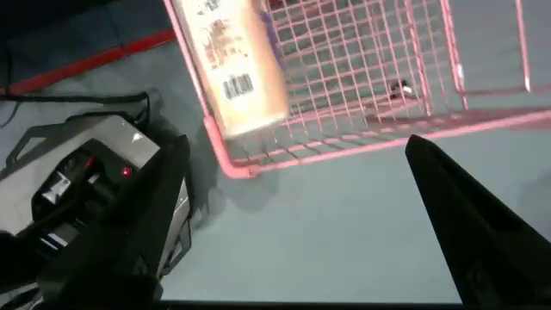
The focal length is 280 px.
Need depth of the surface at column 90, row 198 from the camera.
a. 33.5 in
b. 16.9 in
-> a. 33.5 in
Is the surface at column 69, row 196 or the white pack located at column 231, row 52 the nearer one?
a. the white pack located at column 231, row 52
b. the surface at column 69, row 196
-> a. the white pack located at column 231, row 52
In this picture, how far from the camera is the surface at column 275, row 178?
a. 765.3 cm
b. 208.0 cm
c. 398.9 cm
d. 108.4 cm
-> d. 108.4 cm
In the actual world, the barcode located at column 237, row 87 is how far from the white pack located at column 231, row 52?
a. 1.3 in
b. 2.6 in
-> a. 1.3 in
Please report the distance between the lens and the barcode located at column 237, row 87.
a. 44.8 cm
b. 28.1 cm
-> b. 28.1 cm
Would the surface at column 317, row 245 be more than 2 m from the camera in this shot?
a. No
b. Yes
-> a. No
